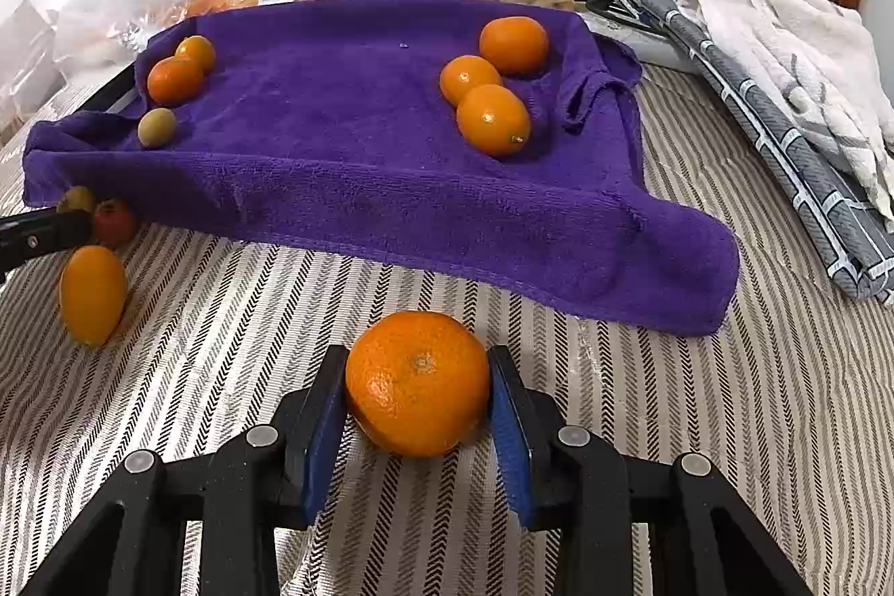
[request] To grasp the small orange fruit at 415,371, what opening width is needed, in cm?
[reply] I'd estimate 4 cm.
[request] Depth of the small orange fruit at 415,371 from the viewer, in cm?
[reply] That's 10 cm.
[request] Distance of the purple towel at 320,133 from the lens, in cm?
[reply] 20 cm or so.
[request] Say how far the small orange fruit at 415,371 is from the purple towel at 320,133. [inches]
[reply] Close to 6 in.
